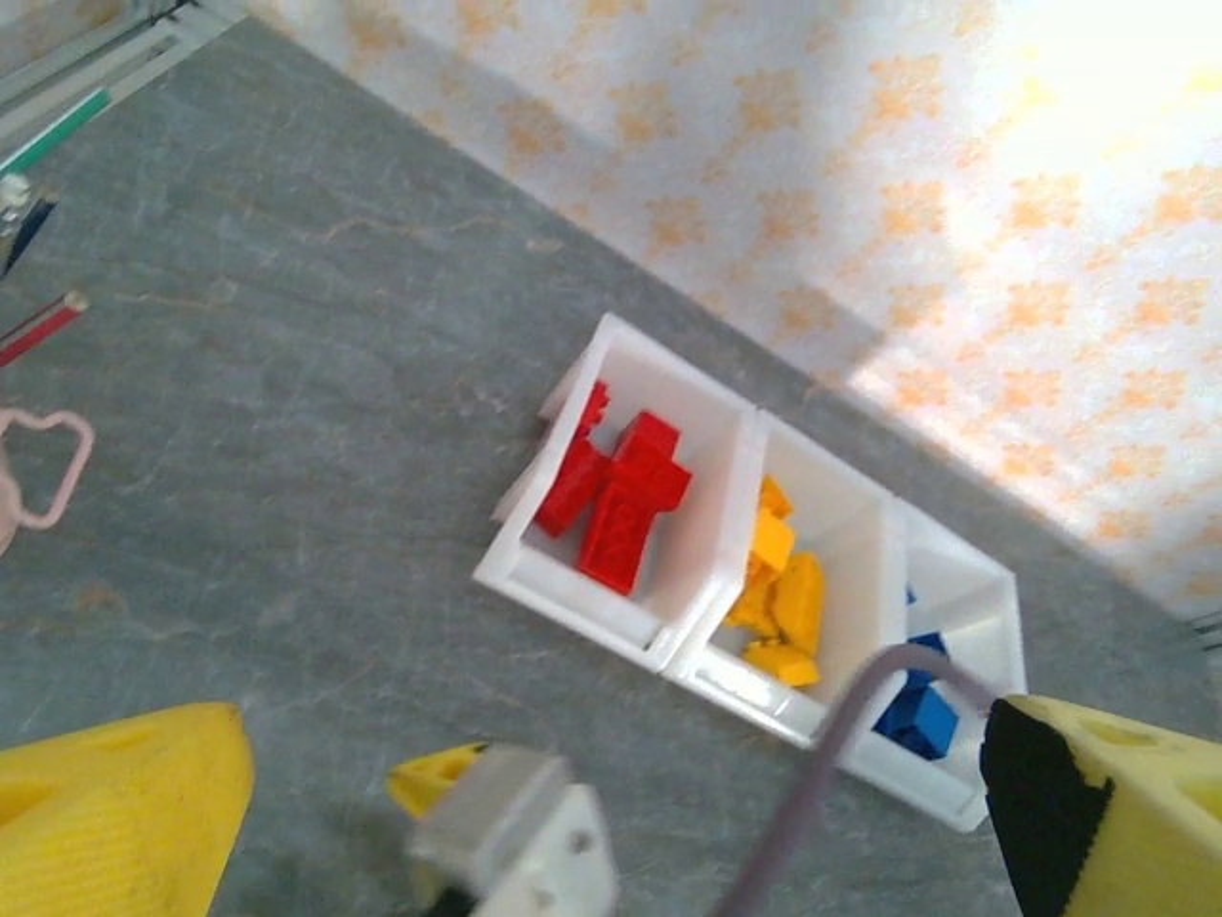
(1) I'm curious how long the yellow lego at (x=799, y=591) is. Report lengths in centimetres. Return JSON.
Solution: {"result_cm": 6.2}
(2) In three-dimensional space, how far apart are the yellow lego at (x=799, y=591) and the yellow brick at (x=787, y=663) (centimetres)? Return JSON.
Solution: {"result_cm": 5.0}
